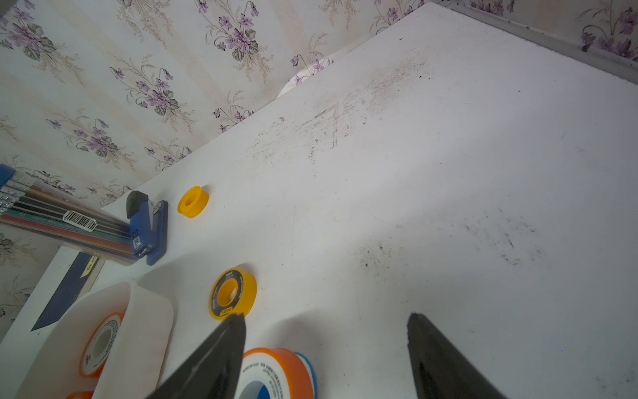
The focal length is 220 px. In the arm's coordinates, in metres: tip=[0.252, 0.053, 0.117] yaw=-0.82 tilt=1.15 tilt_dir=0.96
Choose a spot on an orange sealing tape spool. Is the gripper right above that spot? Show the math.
Orange sealing tape spool: pixel (193, 201)
Spot straight below the gripper: (384, 351)
Offset right in the picture ≈ -0.305 m
Offset up in the picture ≈ 0.220 m
Picture right, in the arm's axes = (cos(yaw), sin(yaw)) = (cos(-0.82), sin(-0.82)) = (0.682, -0.731)
Picture up, in the arm's axes = (-sin(yaw), cos(yaw)) = (0.731, 0.682)
Move = offset right × picture right + offset up × picture up = -0.305 × (0.682, -0.731) + 0.220 × (0.731, 0.682) = (-0.047, 0.373) m
Goal = tip + move = (0.252, 0.053) + (-0.047, 0.373) = (0.205, 0.426) m
Distance to move = √((-0.047)² + 0.373²) = 0.376 m
Lined up (within 0.02 m)? 0.376 ≥ 0.02, so no
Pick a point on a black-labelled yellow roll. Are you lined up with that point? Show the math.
Black-labelled yellow roll: pixel (233, 293)
Spot straight below the gripper: (384, 351)
Offset right in the picture ≈ -0.167 m
Offset up in the picture ≈ 0.057 m
Picture right, in the arm's axes = (cos(yaw), sin(yaw)) = (cos(-0.82), sin(-0.82)) = (0.682, -0.731)
Picture up, in the arm's axes = (-sin(yaw), cos(yaw)) = (0.731, 0.682)
Move = offset right × picture right + offset up × picture up = -0.167 × (0.682, -0.731) + 0.057 × (0.731, 0.682) = (-0.072, 0.161) m
Goal = tip + move = (0.252, 0.053) + (-0.072, 0.161) = (0.180, 0.214) m
Distance to move = √((-0.072)² + 0.161²) = 0.176 m
Lined up (within 0.02 m)? 0.176 ≥ 0.02, so no
